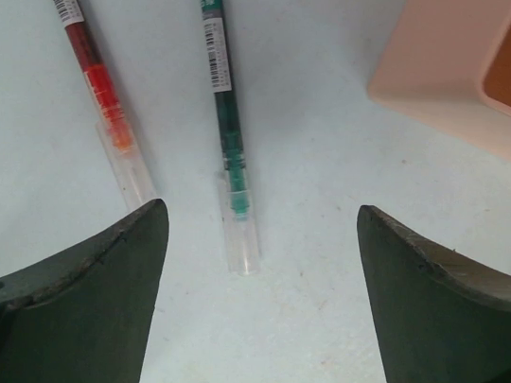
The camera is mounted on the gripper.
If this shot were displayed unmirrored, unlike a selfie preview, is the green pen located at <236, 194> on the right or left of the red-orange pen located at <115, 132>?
Right

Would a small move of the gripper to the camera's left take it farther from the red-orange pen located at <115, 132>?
No

